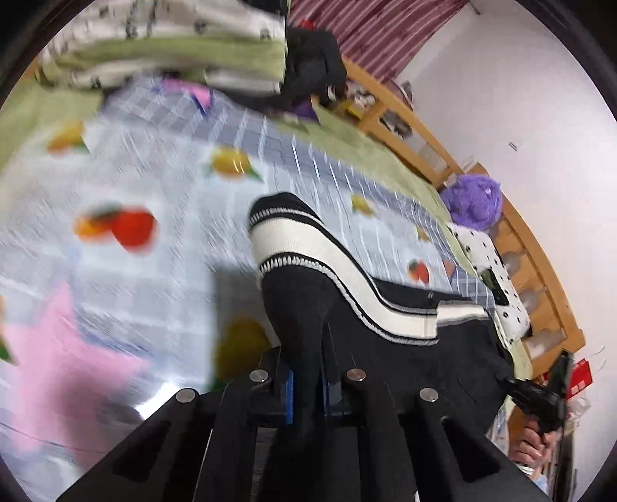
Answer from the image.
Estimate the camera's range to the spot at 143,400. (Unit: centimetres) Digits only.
10.9
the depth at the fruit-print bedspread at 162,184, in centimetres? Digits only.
21.0
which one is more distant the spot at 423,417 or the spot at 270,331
spot at 270,331
